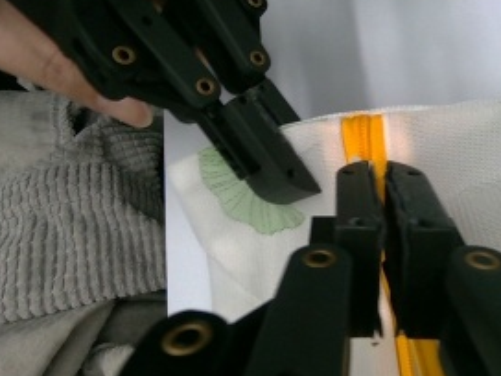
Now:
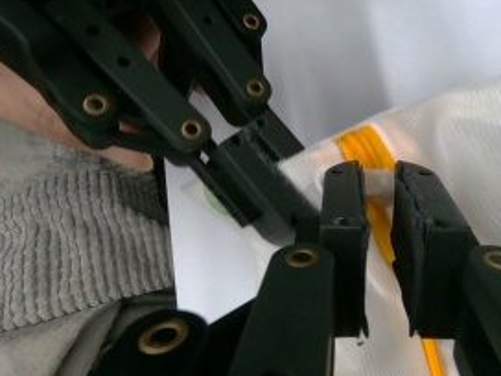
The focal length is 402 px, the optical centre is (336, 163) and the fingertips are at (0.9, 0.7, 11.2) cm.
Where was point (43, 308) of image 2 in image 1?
[35, 304]
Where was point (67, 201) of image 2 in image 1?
[66, 194]
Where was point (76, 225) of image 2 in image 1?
[74, 220]
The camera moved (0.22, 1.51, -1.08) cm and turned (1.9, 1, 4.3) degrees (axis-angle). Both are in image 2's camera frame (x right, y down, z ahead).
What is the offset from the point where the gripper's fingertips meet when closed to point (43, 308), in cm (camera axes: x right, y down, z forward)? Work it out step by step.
In image 1: (35, 304)
Lens distortion: small
Corrected for the turn = (35, 304) rotated by (-1.9, -1, -4.3) degrees = (32, 344)
Parallax in y = 344 - 308 = 36 px
Pixels from centre = 344 - 163 = 181 px
Depth = (focal length × move down - pixels from centre × move ahead) / parallax = (402 × 1.51 - 181 × (-1.08)) / 36 = (607.02 - (-195.48)) / 36 = 802.5 / 36 = 22.3 cm
Right of the camera ≈ -16.5 cm
Down from the camera ≈ 8.1 cm
From the fingertips = (right, down, depth) - fingertips = (-16.5, 8.1, 22.3) - (0.9, 0.7, 11.2) = (-17.4, 7.4, 11.1) cm
Between the fingers? no
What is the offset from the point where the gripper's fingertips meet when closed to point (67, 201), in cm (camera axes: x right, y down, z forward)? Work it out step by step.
In image 1: (66, 194)
Lens distortion: small
Corrected for the turn = (66, 194) rotated by (-1.9, -1, -4.3) degrees = (58, 229)
Parallax in y = 229 - 201 = 28 px
Pixels from centre = 229 - 163 = 66 px
Depth = (focal length × move down - pixels from centre × move ahead) / parallax = (402 × 1.51 - 66 × (-1.08)) / 28 = (607.02 - (-71.28)) / 28 = 678.3 / 28 = 24.2 cm
Right of the camera ≈ -16.4 cm
Down from the camera ≈ 2.3 cm
From the fingertips = (right, down, depth) - fingertips = (-16.4, 2.3, 24.2) - (0.9, 0.7, 11.2) = (-17.3, 1.6, 13.0) cm
Between the fingers? no
